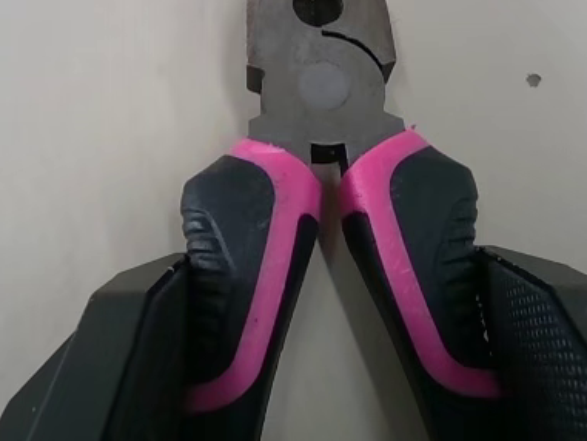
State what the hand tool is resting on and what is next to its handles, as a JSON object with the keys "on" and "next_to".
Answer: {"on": "pale surface", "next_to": "black gripper fingers"}
depth from camera for the spot at pixel (x=181, y=340)
In cm, please. Roughly is fine. Number only.
Answer: 8
The spot at pixel (x=390, y=213) or the spot at pixel (x=404, y=99): which one is nearer the camera?
Answer: spot at pixel (x=390, y=213)
Are the camera and the pink-and-black pliers located at (x=322, y=34) less than 4 centimetres apart? (yes/no)
Answer: no
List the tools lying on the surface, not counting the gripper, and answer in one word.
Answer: Pliers
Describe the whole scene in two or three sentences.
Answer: A pair of metal pliers with pink and black handles lies on a plain, pale surface. Dark gripper fingers reach in from the lower left and lower right, on either side of the handles. A small dark mark is visible on the surface toward the upper right.
